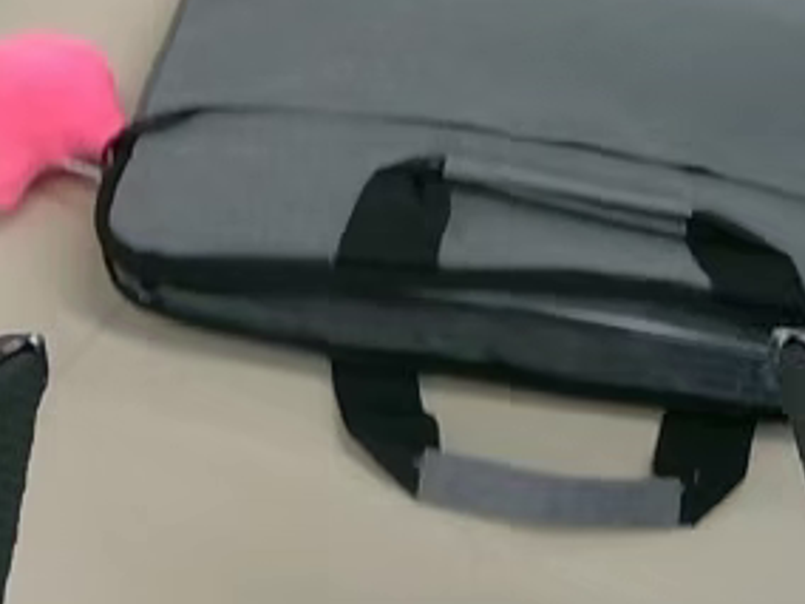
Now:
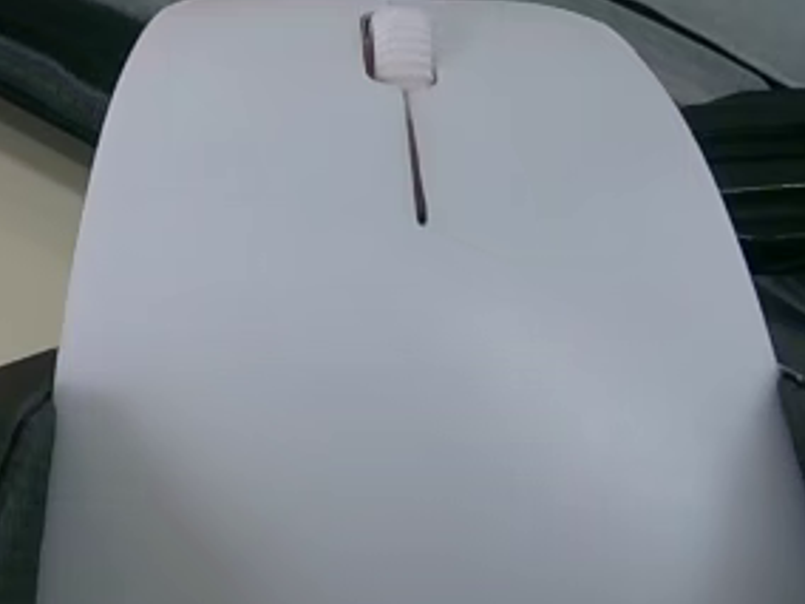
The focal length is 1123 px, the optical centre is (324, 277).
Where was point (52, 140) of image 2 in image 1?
[264, 349]
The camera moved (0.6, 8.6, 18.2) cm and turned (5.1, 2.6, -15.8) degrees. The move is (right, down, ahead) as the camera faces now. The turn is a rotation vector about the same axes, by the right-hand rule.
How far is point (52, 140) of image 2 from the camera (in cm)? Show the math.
Same point in image 1: (264, 349)
Lens distortion: small
Without the rotation = (264, 349) rotated by (-5.1, -2.6, 15.8) degrees = (181, 423)
Shift in y = 423 - 140 = 283 px
Pixels from centre = 423 - 277 = 146 px
Depth = (focal length * move down - pixels from centre * move ahead) / shift = (1123 * 8.6 - 146 * 18.2) / 283 = (9657.8 - 2657.2) / 283 = 7000.6 / 283 = 24.7 cm
